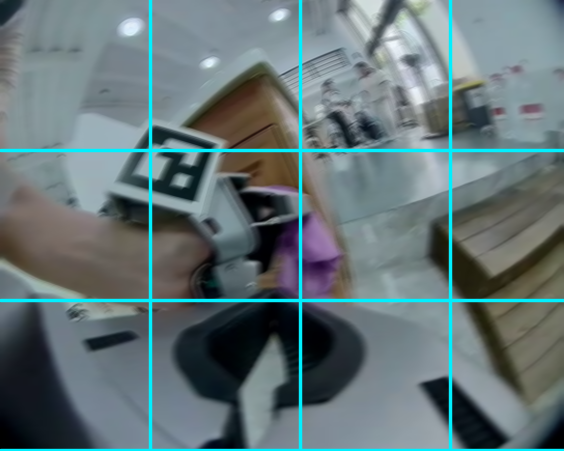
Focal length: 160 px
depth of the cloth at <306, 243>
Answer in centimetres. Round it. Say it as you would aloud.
nineteen centimetres
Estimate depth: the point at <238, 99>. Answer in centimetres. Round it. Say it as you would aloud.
seventeen centimetres
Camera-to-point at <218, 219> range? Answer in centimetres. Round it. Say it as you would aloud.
eleven centimetres
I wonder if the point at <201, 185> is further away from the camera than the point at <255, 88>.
nope
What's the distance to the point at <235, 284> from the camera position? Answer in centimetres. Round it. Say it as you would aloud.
thirteen centimetres
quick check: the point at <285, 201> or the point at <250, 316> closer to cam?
the point at <250, 316>
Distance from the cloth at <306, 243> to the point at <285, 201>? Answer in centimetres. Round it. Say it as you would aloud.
six centimetres
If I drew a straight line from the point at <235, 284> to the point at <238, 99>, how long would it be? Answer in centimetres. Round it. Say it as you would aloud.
twenty-three centimetres
